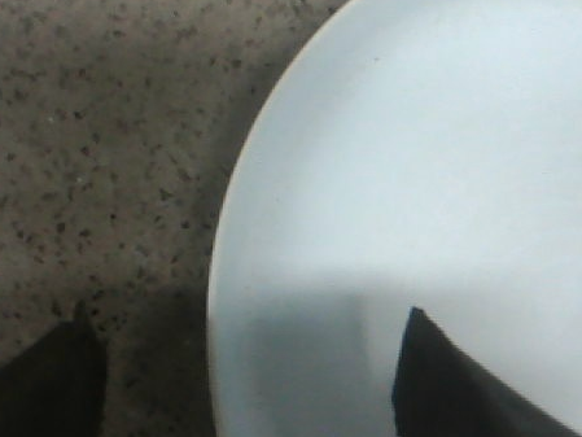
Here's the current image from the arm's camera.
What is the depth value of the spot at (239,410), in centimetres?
~13.1 centimetres.

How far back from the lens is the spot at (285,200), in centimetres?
~14.4 centimetres.

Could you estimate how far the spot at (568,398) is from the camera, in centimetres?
~16.1 centimetres.

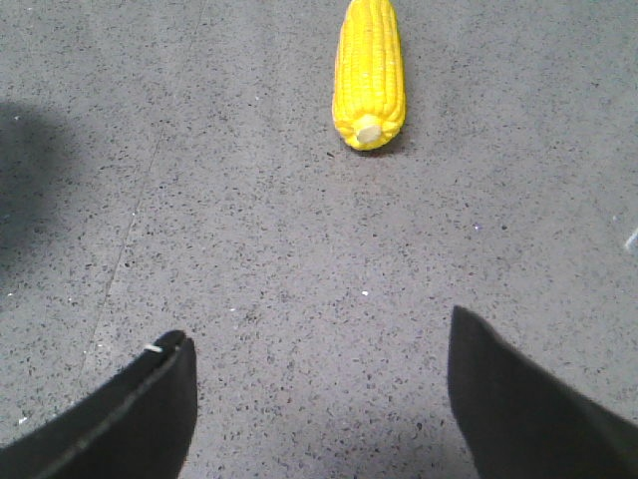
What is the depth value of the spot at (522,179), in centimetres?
~33.8 centimetres.

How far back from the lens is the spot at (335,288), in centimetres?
~28.7 centimetres.

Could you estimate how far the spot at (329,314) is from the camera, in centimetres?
~27.8 centimetres.

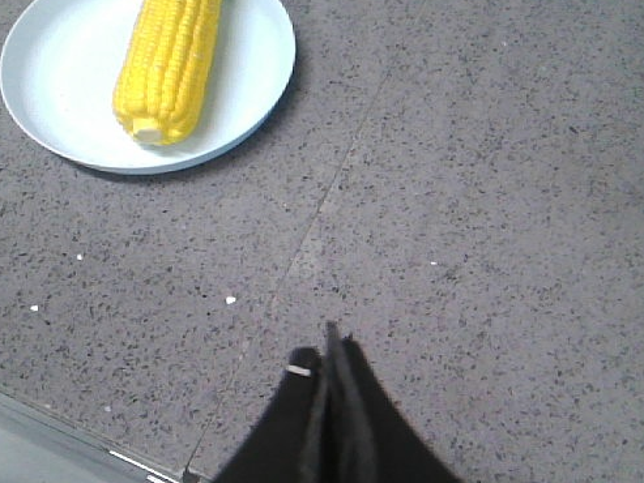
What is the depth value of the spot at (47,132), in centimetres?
~38.9 centimetres.

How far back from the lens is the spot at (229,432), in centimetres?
~31.4 centimetres.

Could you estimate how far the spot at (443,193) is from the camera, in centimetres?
~38.1 centimetres.

